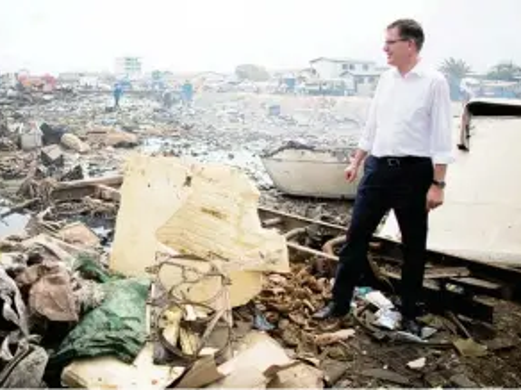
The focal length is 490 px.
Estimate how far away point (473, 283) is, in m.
3.771
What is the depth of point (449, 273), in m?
3.916
